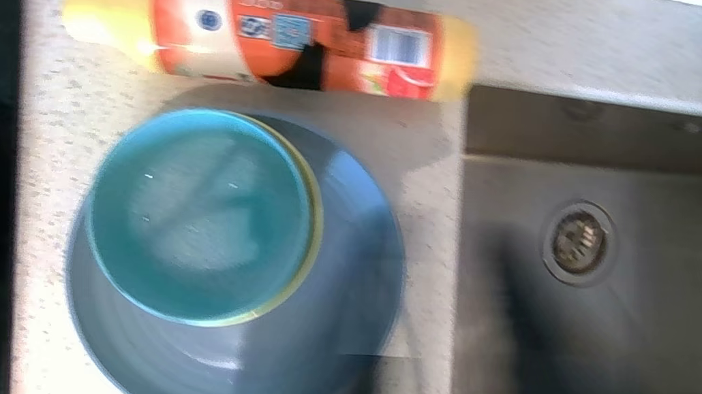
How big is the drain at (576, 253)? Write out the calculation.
Physical size ≈ 11.6 cm
Edges: (566, 283), (594, 204)
Size in the image = √((594 − 566)² + (283 − 204)²) = 84 px
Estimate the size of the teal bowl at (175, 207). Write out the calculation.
Physical size ≈ 11.5 cm
Edges: (96, 180), (313, 255)
Size in the image = √((313 − 96)² + (255 − 180)²) = 230 px
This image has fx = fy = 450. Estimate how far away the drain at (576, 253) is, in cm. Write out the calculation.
Depth = focal length × physical size ÷ size in the image = 450 × 11.6 ÷ 84 = 62.1 cm
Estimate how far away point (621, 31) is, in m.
0.38
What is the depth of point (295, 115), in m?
0.30
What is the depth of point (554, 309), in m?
0.62
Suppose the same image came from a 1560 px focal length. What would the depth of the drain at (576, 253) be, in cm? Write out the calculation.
Depth = focal length × physical size ÷ size in the image = 1560 × 11.6 ÷ 84 = 215.4 cm
